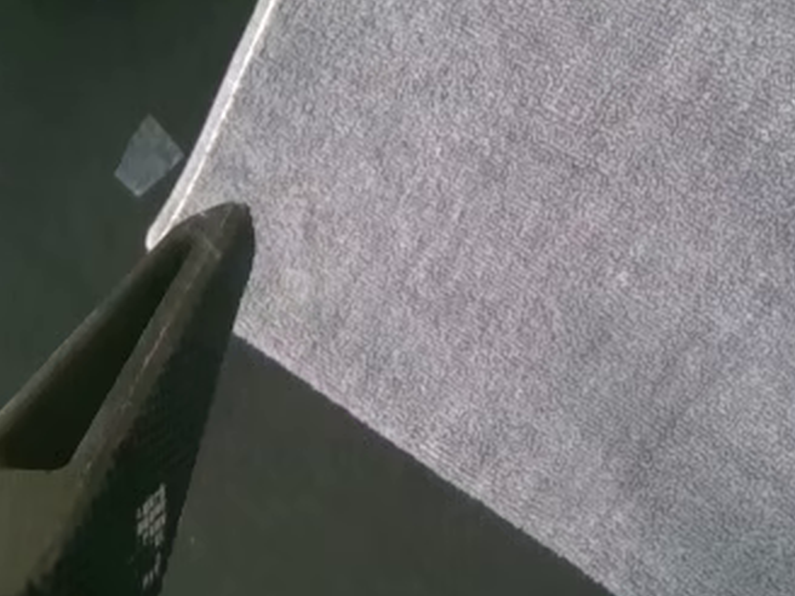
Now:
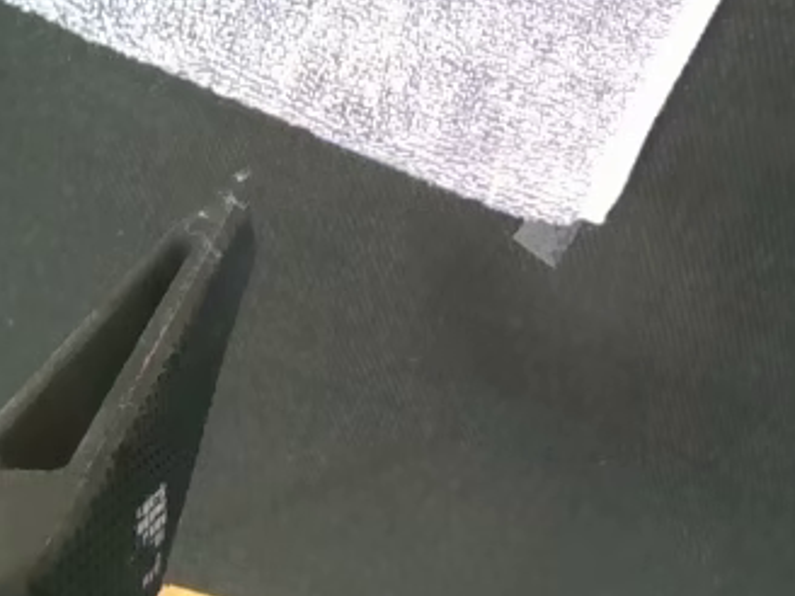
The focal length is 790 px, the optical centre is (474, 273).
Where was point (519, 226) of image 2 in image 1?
out of view
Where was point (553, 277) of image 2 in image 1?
out of view
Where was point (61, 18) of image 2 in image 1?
[618, 591]
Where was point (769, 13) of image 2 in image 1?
out of view
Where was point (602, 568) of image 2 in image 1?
out of view
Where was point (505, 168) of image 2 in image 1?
out of view
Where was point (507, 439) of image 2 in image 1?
out of view
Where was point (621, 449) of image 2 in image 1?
out of view
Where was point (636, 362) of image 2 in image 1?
out of view
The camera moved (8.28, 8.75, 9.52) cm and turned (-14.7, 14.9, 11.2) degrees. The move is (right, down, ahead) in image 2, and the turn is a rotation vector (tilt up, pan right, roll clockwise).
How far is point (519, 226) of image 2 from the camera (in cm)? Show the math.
Same point in image 1: out of view, so can't triangulate
Depth by eye ≈ 20.0 cm
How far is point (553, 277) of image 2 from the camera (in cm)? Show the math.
Same point in image 1: out of view, so can't triangulate
Depth by eye ≈ 20.6 cm
